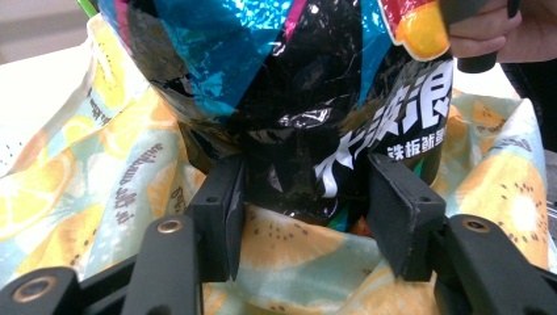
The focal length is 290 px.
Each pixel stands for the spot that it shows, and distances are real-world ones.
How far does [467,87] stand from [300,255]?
400 millimetres

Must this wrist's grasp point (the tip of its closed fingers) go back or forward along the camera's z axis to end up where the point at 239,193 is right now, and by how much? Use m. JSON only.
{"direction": "back", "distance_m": 0.027}

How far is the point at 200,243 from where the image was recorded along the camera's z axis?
70 mm

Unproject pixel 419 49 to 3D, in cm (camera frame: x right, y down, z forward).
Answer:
(4.0, -3.1, 8.0)

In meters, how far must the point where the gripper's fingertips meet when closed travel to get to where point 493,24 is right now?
0.153

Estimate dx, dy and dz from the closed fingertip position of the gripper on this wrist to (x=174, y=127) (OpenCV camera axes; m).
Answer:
(-0.054, -0.020, 0.008)

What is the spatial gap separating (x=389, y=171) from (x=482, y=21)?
0.479 feet

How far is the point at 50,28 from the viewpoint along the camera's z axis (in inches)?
47.89

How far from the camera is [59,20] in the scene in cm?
122.8

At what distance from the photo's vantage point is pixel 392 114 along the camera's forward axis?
8.9cm

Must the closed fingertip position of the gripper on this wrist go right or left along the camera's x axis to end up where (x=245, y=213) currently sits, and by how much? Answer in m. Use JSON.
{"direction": "left", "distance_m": 0.021}

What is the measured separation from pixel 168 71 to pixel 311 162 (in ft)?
0.158

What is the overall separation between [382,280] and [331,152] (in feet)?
0.126

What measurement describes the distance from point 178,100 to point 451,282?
85 millimetres

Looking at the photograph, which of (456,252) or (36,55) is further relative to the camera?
(36,55)

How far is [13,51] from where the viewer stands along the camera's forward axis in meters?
1.168

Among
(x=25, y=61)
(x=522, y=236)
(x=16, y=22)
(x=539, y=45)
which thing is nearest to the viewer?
(x=522, y=236)

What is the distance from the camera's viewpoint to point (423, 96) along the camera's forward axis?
0.092 m

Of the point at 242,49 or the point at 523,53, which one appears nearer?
the point at 242,49

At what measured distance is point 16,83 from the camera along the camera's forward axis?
1.037 feet

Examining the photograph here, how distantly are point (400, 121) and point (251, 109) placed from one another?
50 mm

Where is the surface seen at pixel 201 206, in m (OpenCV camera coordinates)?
(-0.019, 0.012, 0.071)

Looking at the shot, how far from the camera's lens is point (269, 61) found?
2.75 inches

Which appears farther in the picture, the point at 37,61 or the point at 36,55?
the point at 36,55

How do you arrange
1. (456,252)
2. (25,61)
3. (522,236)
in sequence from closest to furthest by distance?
(456,252), (522,236), (25,61)

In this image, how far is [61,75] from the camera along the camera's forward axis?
1.098 feet

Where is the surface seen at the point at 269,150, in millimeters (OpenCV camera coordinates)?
(-3, -2, 86)
